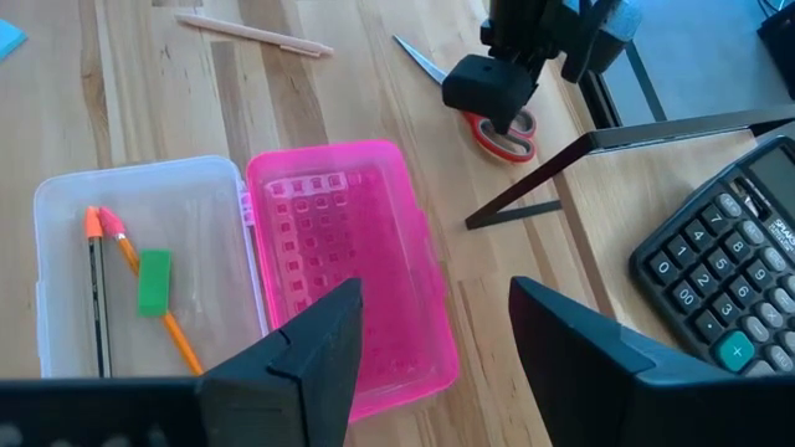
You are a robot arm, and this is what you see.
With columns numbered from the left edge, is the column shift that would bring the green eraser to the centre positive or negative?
Positive.
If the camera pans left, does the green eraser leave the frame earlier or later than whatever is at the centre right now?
Later.
